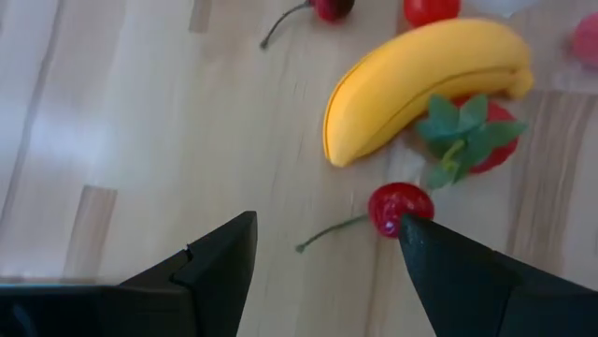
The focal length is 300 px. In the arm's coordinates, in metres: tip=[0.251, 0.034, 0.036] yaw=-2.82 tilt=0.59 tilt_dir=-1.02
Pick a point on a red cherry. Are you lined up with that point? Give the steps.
Red cherry: pixel (400, 206)
Where the gripper would land: (334, 227)
Offset right in the picture ≈ 0.028 m
Offset up in the picture ≈ 0.008 m
Picture right, in the arm's axes = (cos(yaw), sin(yaw)) = (cos(-2.82), sin(-2.82)) = (-0.949, -0.316)
Picture up, in the arm's axes = (-sin(yaw), cos(yaw)) = (0.316, -0.949)
Move = offset right × picture right + offset up × picture up = 0.028 × (-0.949, -0.316) + 0.008 × (0.316, -0.949) = (-0.024, -0.016) m
Goal = tip + move = (0.251, 0.034) + (-0.024, -0.016) = (0.227, 0.018) m
Distance to move = √((-0.024)² + (-0.016)²) = 0.029 m
Lined up (within 0.02 m)? 0.029 ≥ 0.02, so no
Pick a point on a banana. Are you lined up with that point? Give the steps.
Banana: pixel (420, 80)
Where the gripper would land: (334, 227)
Offset right in the picture ≈ 0.036 m
Offset up in the picture ≈ 0.055 m
Picture right, in the arm's axes = (cos(yaw), sin(yaw)) = (cos(-2.82), sin(-2.82)) = (-0.949, -0.316)
Picture up, in the arm's axes = (-sin(yaw), cos(yaw)) = (0.316, -0.949)
Move = offset right × picture right + offset up × picture up = 0.036 × (-0.949, -0.316) + 0.055 × (0.316, -0.949) = (-0.017, -0.064) m
Goal = tip + move = (0.251, 0.034) + (-0.017, -0.064) = (0.234, -0.030) m
Distance to move = √((-0.017)² + (-0.064)²) = 0.066 m
Lined up (within 0.02 m)? 0.066 ≥ 0.02, so no
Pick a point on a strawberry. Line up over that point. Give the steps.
Strawberry: pixel (473, 131)
Where the gripper would land: (334, 227)
Offset right in the picture ≈ 0.056 m
Offset up in the picture ≈ 0.034 m
Picture right, in the arm's axes = (cos(yaw), sin(yaw)) = (cos(-2.82), sin(-2.82)) = (-0.949, -0.316)
Picture up, in the arm's axes = (-sin(yaw), cos(yaw)) = (0.316, -0.949)
Move = offset right × picture right + offset up × picture up = 0.056 × (-0.949, -0.316) + 0.034 × (0.316, -0.949) = (-0.042, -0.050) m
Goal = tip + move = (0.251, 0.034) + (-0.042, -0.050) = (0.209, -0.016) m
Distance to move = √((-0.042)² + (-0.050)²) = 0.065 m
Lined up before moving (within 0.02 m)? 0.065 ≥ 0.02, so no
